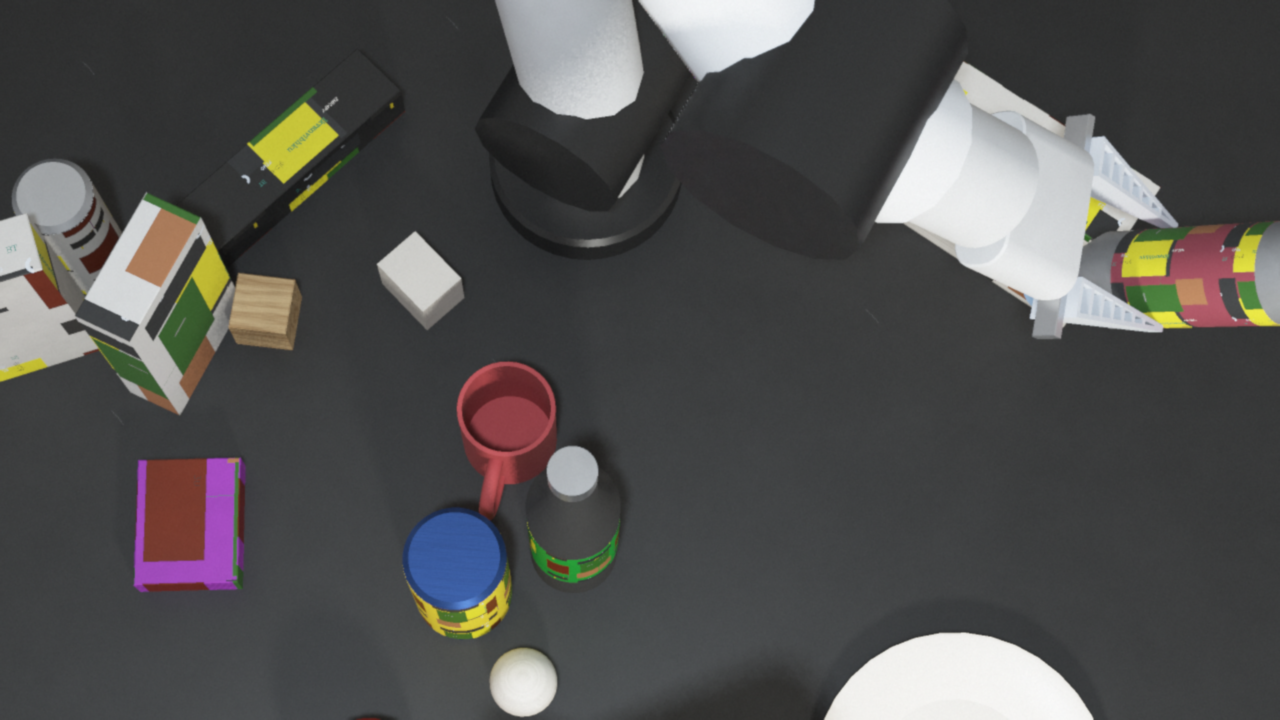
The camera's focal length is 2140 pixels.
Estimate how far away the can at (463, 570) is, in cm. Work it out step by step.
True size ≈ 6.3 cm
Opposite edges: (412, 591), (506, 554)
Size in pixels = √((506 - 412)² + (591 - 554)²) = 101 px
Depth = focal length · true size / size in pixels = 2140 · 6.3 / 101 = 133.5 cm
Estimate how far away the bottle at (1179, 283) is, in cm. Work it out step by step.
True size ≈ 5.6 cm
Opposite edges: (1178, 227), (1180, 327)
Size in pixels = √((1180 - 1178)² + (327 - 227)²) = 100 px
Depth = focal length · true size / size in pixels = 2140 · 5.6 / 100 = 119.8 cm
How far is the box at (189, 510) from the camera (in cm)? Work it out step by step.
True size ≈ 9.0 cm
Opposite edges: (188, 590), (191, 459)
Size in pixels = √((191 - 188)² + (590 - 459)²) = 131 px
Depth = focal length · true size / size in pixels = 2140 · 9.0 / 131 = 147.0 cm
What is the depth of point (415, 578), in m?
1.35
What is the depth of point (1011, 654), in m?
1.45
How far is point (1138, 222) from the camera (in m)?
1.56
